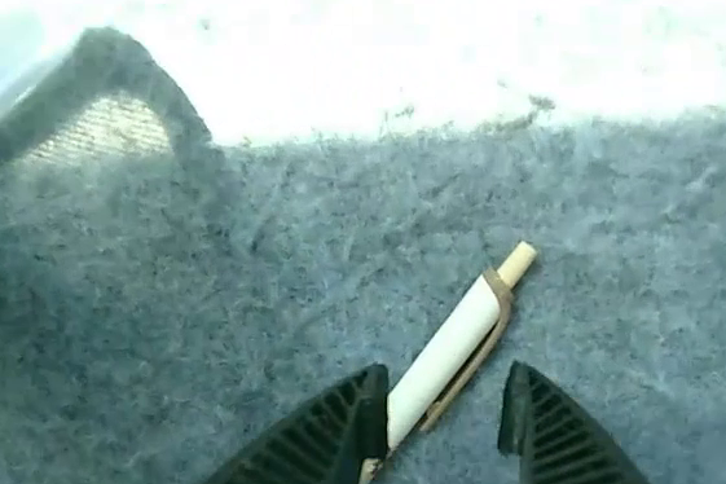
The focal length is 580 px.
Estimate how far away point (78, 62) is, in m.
0.163
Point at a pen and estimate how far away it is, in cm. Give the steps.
Location: (444, 366)
Opposite edges: (436, 332), (478, 364)
Apparent size = sqrt((478 - 436)^2 + (364 - 332)^2) = 53 px
Real size: about 1.5 cm
Depth = focal length * real size / apparent size = 580 * 1.5 / 53 = 16.4 cm
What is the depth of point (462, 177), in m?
0.151
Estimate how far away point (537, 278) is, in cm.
15.2
